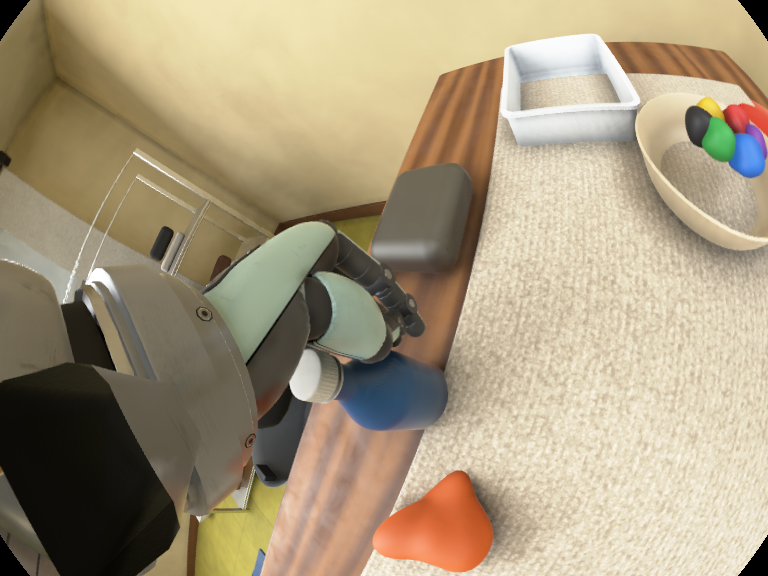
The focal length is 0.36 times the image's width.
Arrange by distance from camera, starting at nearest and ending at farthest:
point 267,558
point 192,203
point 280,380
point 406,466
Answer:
point 280,380 < point 406,466 < point 267,558 < point 192,203

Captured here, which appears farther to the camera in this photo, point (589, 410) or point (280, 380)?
point (589, 410)

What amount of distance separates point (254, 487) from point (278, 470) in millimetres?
681

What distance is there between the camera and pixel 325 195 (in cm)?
160.9

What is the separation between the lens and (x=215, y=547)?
4.338 feet

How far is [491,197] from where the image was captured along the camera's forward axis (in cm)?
24.8

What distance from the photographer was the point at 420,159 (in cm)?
36.5

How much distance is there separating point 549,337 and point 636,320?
68 millimetres

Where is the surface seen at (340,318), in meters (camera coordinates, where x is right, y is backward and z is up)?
(-0.015, -0.092, -0.010)

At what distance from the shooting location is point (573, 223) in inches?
7.34

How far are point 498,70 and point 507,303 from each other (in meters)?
0.44

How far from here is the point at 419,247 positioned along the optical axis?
0.23 metres

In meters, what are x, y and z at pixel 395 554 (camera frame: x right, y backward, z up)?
(0.008, -0.126, -0.183)

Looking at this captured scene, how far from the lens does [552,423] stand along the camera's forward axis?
0.14 metres

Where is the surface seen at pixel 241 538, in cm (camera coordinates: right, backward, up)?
(-103.4, -120.7, -181.8)

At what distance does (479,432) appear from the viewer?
0.565 feet

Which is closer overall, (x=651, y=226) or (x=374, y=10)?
(x=651, y=226)

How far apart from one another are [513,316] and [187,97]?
5.436 feet

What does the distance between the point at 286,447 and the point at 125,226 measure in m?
1.84

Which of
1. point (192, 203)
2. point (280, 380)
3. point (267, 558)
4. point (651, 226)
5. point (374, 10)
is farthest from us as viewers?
point (192, 203)

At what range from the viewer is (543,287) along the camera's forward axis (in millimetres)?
186

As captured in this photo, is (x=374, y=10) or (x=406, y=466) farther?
(x=374, y=10)

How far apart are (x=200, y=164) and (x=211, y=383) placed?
7.410 ft
